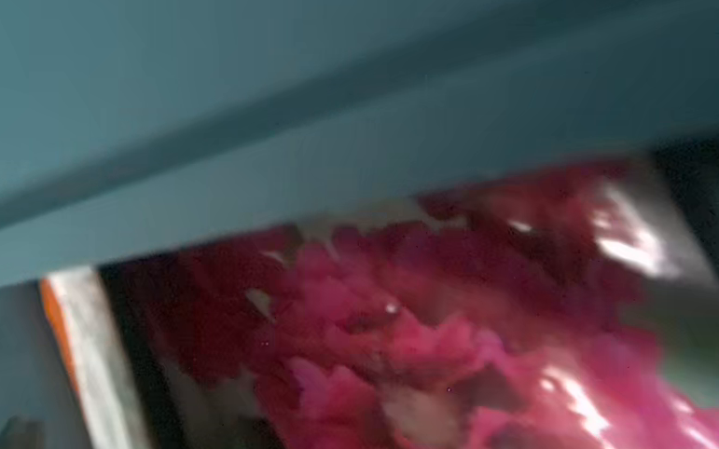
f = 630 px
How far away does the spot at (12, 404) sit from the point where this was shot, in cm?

15.2 cm or so.

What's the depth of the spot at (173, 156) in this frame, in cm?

The camera is 5.3 cm from the spot at (173, 156).

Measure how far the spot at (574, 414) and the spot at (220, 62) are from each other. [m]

About 0.093 m, straight-line.

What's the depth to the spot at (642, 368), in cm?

Depth: 11.8 cm.

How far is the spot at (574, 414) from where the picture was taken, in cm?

Depth: 12.3 cm.

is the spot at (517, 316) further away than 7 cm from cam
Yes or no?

Yes.

